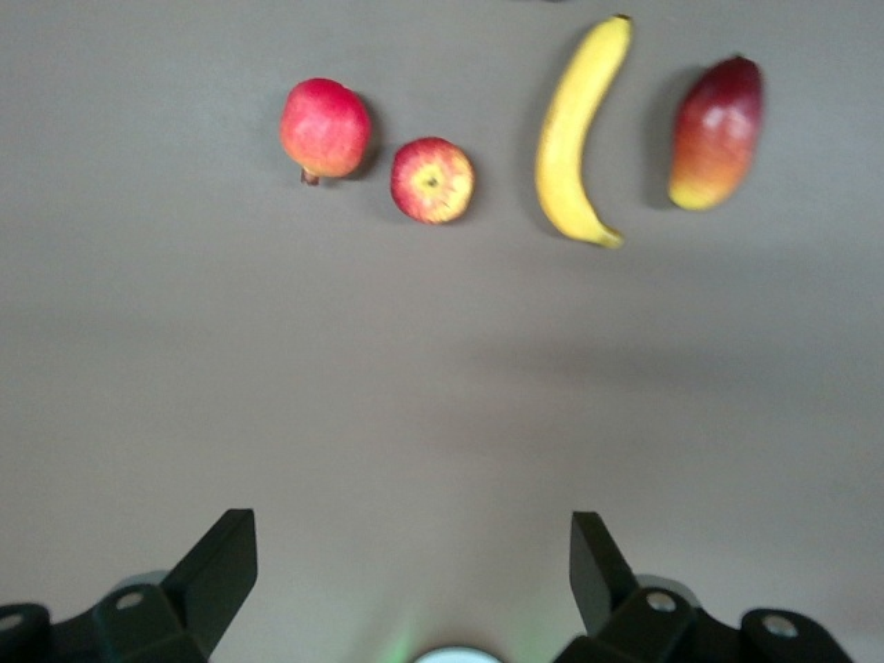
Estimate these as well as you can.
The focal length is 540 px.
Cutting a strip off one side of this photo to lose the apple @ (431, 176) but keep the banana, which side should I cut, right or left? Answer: left
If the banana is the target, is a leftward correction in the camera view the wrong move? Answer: yes
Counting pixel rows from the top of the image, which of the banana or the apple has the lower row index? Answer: the banana
